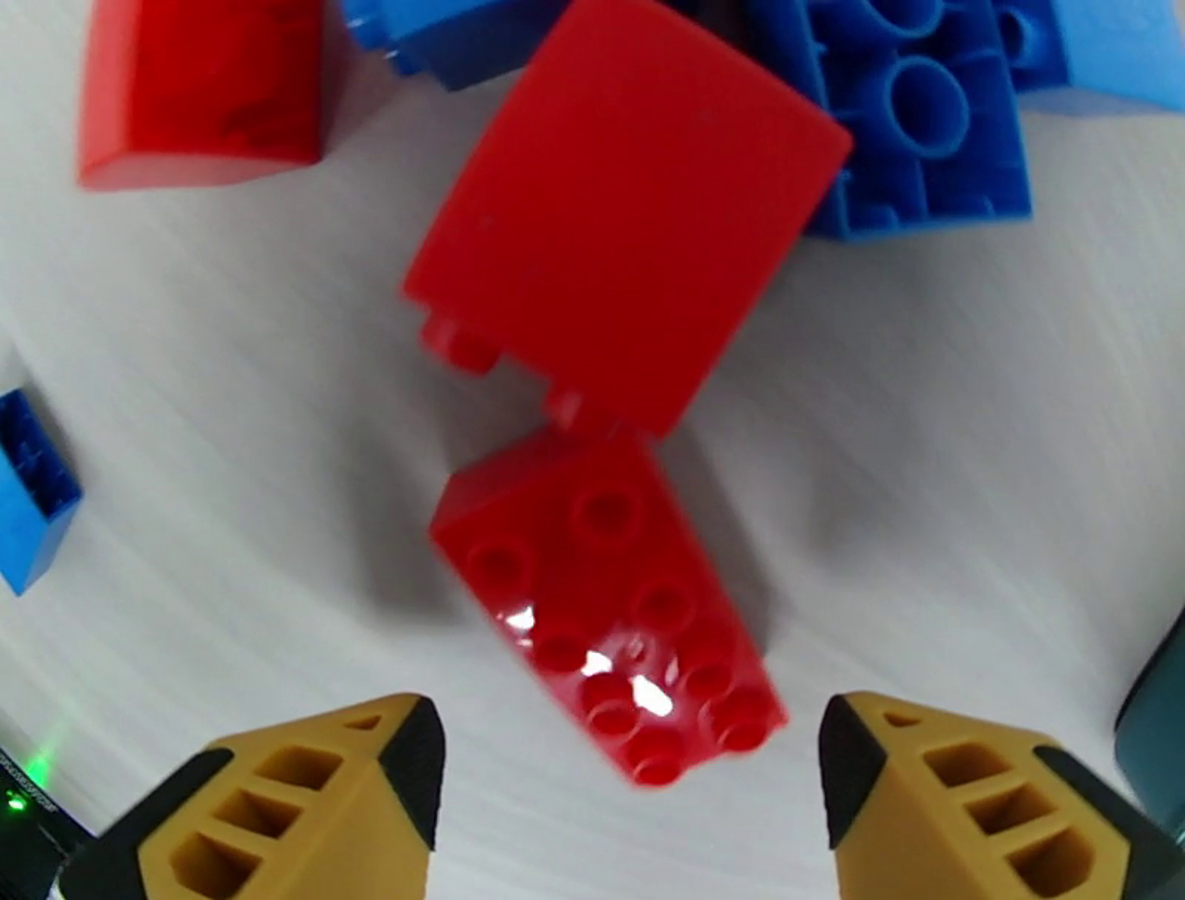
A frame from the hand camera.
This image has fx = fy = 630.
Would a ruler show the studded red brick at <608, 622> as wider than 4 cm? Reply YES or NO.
NO

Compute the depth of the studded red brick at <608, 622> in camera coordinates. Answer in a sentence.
It's roughly 8.4 cm from the lens.

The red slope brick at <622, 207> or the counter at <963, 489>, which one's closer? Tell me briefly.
Closer: the red slope brick

